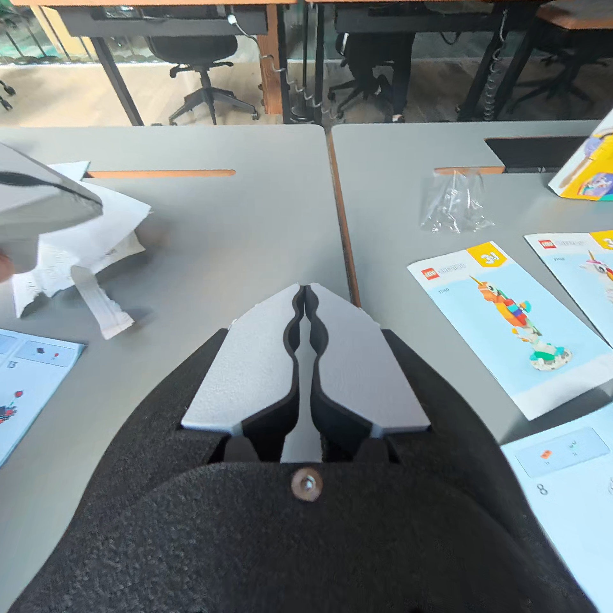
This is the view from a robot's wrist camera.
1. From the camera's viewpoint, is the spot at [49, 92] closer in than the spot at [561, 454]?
No
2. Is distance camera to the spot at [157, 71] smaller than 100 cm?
No
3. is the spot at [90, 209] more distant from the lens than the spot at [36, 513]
No
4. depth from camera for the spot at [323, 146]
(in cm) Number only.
45.5
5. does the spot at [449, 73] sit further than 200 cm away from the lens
Yes
